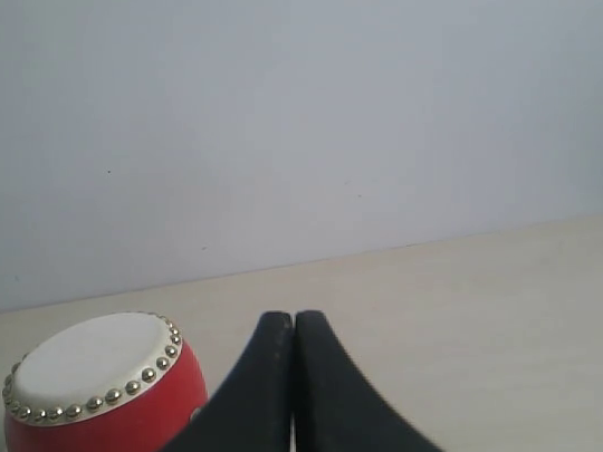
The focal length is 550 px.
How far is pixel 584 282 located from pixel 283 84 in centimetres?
37.5

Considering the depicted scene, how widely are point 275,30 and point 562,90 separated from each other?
1.084 feet

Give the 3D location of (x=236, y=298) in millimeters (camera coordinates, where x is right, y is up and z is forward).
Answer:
(-77, -85, 650)

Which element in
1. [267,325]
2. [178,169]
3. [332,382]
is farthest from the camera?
[178,169]

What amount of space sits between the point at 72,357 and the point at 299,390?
13.06 inches

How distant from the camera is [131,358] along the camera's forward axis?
1.213ft

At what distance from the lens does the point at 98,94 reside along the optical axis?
60.4 centimetres

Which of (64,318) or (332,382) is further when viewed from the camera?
(64,318)

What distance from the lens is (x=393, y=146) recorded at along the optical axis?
0.647m

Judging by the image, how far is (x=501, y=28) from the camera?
596 millimetres

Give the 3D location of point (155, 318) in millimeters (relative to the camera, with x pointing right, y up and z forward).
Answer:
(-110, -70, 417)

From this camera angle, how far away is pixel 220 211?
0.671 metres

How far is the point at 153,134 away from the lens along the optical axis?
0.626 m

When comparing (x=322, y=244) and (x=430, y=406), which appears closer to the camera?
(x=430, y=406)

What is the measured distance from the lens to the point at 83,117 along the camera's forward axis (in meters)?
0.615

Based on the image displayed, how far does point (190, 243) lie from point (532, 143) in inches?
16.86

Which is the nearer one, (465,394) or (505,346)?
(465,394)

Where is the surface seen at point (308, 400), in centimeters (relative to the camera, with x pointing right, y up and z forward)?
(0.1, -2.7, 8.7)

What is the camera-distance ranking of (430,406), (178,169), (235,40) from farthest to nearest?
(178,169) → (235,40) → (430,406)

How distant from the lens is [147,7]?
0.568 metres

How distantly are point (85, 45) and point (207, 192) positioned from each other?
209 mm

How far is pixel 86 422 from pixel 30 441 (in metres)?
0.043

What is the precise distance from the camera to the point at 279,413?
0.079 m
